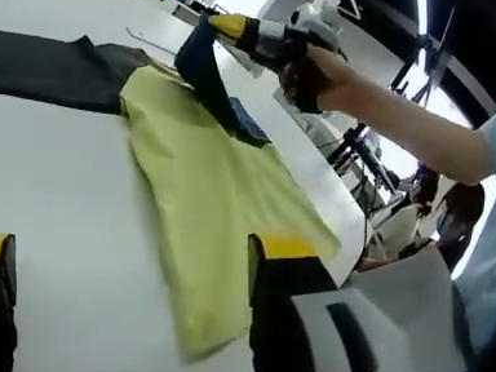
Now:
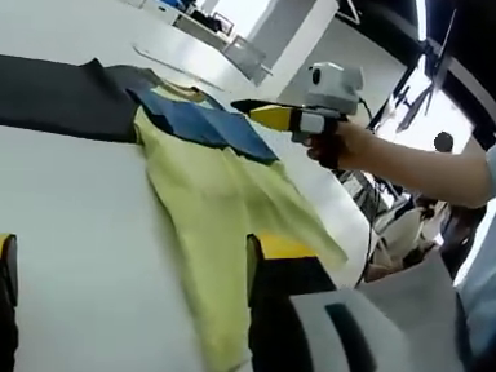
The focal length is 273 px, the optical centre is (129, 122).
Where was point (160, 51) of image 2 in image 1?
[154, 34]
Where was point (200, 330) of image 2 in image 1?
[179, 302]
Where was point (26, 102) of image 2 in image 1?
[14, 73]
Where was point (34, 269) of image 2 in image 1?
[7, 224]
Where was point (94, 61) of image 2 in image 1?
[84, 38]
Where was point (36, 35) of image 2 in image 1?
[30, 15]
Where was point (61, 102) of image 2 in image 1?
[49, 74]
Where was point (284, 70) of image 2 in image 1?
hidden
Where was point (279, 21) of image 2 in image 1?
[279, 14]
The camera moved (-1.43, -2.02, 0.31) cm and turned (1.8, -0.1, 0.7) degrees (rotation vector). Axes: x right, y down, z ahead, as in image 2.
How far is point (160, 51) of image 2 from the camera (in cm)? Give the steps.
Match in image 1: (154, 34)
Lens distortion: small
Corrected for the turn = (154, 34) rotated by (-1.8, 0.1, -0.7) degrees = (153, 43)
Shift in y = 43 - 51 = -8 px, too small to triangulate
Depth: about 67.8 cm
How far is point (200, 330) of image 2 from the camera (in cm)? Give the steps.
Match in image 1: (179, 302)
Lens distortion: too large to triangulate
Depth: about 14.3 cm
